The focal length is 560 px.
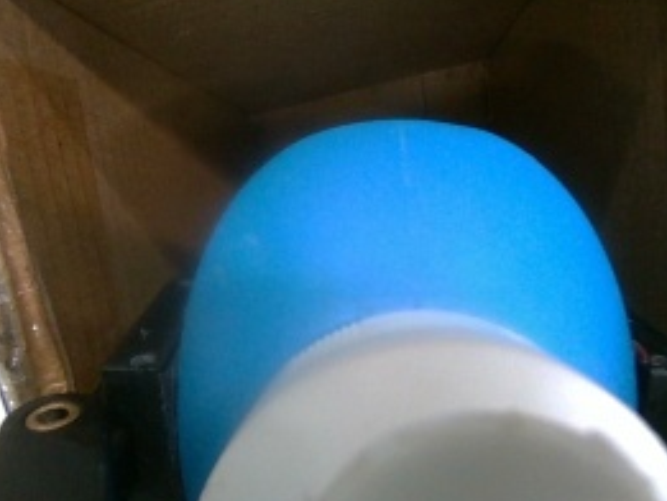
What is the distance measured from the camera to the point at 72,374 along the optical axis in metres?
0.073

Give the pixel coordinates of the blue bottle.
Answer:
(407, 272)

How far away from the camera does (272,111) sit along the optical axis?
21.7 cm

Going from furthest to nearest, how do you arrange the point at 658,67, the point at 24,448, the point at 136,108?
the point at 136,108
the point at 658,67
the point at 24,448

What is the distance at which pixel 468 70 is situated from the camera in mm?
215

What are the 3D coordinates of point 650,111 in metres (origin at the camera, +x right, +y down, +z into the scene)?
(0.053, -0.023, 0.095)

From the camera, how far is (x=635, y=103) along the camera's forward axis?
100mm

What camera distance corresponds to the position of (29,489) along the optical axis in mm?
58

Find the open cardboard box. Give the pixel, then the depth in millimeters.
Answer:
[164, 90], 128 millimeters

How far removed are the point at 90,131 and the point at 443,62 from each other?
5.79 inches

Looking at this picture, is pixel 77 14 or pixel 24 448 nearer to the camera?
pixel 24 448

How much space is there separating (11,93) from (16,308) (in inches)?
1.14

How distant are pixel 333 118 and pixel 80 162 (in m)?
0.145

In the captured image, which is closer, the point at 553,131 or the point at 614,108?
the point at 614,108

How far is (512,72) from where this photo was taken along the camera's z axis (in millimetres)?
180

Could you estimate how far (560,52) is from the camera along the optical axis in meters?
0.134

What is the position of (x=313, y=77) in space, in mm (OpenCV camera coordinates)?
(-7, -57, 184)

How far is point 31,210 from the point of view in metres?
0.074

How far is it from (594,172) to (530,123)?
48mm
